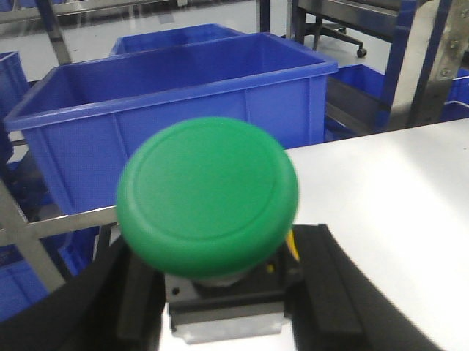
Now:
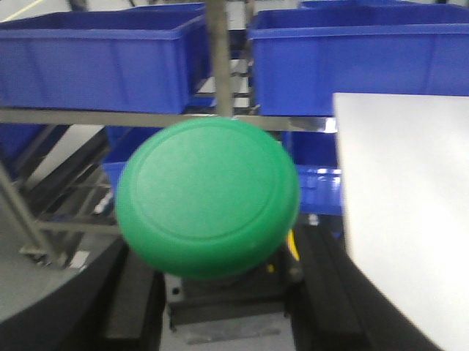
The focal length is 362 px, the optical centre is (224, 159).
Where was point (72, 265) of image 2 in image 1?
out of view
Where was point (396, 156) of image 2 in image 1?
hidden
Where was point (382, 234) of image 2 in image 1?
out of view
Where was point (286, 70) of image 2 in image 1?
[81, 157]
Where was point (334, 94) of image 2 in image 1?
hidden
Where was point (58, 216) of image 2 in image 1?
out of view
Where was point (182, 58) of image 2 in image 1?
out of view
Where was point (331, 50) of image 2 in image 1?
[130, 125]
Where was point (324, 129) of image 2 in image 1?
hidden
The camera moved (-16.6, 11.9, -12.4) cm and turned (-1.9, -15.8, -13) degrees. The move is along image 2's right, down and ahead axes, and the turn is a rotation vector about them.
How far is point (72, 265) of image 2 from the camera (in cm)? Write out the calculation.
In image 1: out of view, so can't triangulate
Depth ≈ 134.5 cm
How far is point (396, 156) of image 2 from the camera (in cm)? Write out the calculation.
In image 1: hidden, so can't triangulate
Depth ≈ 53.3 cm
